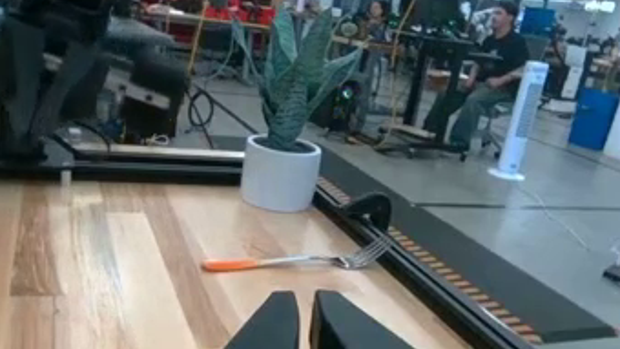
[request] From the camera, how far is the point at (498,254)? Reply in plain English.
[reply] Its depth is about 11.1 feet.
[request] Which is the far one, the point at (405,167) or the point at (285,178)? Reply in plain English.
[reply] The more distant is the point at (405,167).
[request] Camera distance of the point at (360,121)? Reply in plain English.
[reply] 17.9 feet.
[request] How much distance separates the camera from the point at (557,13)? Reply in plain English.
[reply] The depth is 18.4 feet.
[request] What's the depth to the point at (398,112)? Reply in plain English.
[reply] The camera is 18.3 feet from the point at (398,112).
[request] What is the depth value of the point at (591,169)? Reply in plain English.
[reply] Maybe 18.4 feet.
